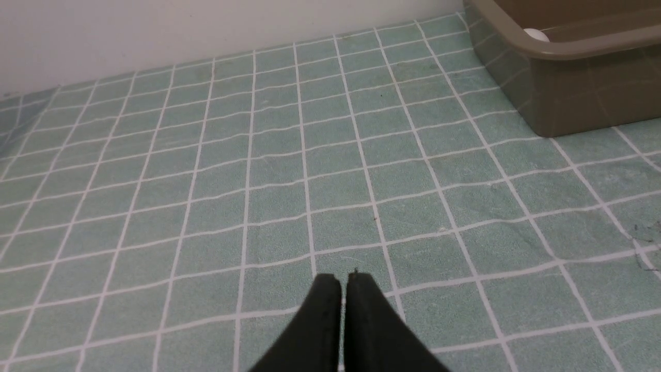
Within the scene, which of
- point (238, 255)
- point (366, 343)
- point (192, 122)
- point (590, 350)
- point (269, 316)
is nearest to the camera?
point (366, 343)

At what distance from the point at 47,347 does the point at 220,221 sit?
0.130 meters

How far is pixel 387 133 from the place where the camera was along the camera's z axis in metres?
0.392

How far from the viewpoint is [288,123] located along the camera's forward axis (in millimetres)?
427

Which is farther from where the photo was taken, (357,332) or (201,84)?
(201,84)

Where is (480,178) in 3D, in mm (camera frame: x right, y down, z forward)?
(106, -10, 334)

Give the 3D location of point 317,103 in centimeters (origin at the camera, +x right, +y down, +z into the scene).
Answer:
(-1.4, -8.5, 44.5)

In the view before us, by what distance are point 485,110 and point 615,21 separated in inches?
7.59

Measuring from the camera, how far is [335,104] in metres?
0.439

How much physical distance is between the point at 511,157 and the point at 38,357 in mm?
336

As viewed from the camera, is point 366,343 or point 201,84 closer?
point 366,343

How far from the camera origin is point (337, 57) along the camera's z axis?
19.96 inches

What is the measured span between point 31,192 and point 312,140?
0.809 ft

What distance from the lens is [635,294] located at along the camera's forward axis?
24.8 centimetres

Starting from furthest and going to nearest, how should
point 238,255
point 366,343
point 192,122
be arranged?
point 192,122
point 238,255
point 366,343

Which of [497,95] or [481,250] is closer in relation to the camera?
[481,250]

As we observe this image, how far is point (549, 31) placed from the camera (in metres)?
0.468

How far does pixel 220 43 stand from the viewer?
0.547m

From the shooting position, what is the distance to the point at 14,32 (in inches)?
20.28

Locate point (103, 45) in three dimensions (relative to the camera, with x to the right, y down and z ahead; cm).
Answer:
(-26.3, -16.8, 53.7)

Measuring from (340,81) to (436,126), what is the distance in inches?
4.95

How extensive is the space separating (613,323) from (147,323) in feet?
0.853

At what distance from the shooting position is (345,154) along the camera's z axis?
0.378m
